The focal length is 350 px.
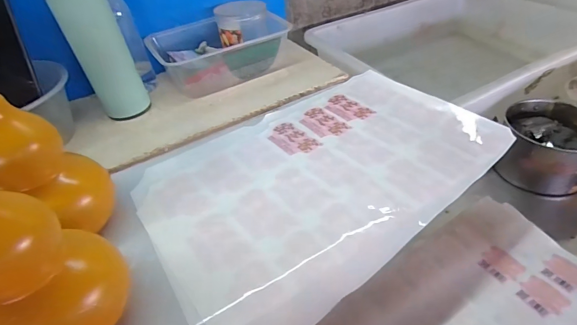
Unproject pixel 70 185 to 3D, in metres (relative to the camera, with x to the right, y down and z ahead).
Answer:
(-0.199, 0.021, 0.329)

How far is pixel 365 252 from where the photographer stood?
0.32 meters

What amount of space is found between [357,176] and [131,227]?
0.811ft

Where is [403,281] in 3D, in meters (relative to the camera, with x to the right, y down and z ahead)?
(0.140, 0.145, 0.412)

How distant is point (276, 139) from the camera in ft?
1.50

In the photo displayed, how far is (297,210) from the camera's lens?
0.36m

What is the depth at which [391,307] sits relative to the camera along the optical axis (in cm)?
38.7

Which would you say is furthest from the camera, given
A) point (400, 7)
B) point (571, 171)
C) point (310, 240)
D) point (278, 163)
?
point (400, 7)

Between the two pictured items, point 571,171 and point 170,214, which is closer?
point 170,214

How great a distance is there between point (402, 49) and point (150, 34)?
519mm

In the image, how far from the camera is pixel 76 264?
256 millimetres

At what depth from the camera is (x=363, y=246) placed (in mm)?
329

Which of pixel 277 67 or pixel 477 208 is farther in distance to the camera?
pixel 277 67

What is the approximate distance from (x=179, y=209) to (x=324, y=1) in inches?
21.10

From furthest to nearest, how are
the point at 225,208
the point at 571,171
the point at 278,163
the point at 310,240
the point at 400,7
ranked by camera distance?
the point at 400,7
the point at 571,171
the point at 278,163
the point at 225,208
the point at 310,240

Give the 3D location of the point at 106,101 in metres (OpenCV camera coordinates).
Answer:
(-0.244, -0.082, 0.487)

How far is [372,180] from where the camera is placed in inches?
15.35

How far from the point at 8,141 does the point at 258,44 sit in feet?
1.14

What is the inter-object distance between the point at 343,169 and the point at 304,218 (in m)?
0.08

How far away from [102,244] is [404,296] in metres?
0.32

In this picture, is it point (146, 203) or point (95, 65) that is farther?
point (95, 65)

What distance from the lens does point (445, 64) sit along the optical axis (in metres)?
0.79

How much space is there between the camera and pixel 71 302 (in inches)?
10.02
